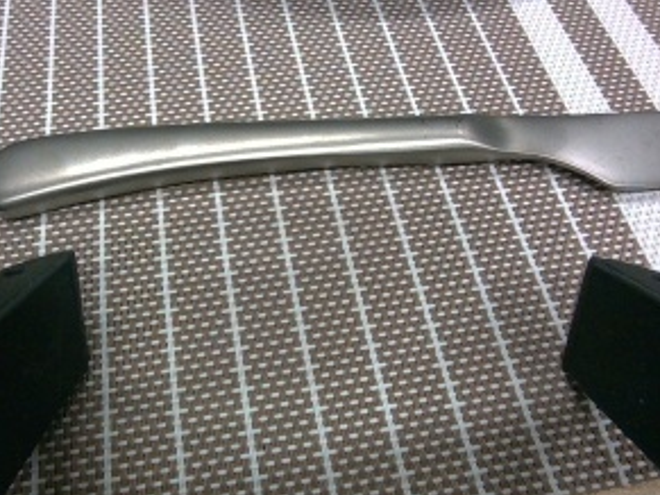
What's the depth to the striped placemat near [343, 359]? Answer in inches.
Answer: 4 inches from the camera.
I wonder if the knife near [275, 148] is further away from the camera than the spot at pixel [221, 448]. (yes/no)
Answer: Yes.
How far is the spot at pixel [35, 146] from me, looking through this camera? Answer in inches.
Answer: Roughly 4 inches from the viewpoint.
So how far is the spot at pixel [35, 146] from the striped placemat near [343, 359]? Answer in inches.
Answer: Roughly 3 inches.
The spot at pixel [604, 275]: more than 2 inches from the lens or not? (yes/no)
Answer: Yes.
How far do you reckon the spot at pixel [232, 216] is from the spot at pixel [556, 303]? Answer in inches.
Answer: Estimated: 3 inches.
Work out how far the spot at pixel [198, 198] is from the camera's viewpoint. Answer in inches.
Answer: It's roughly 4 inches from the lens.
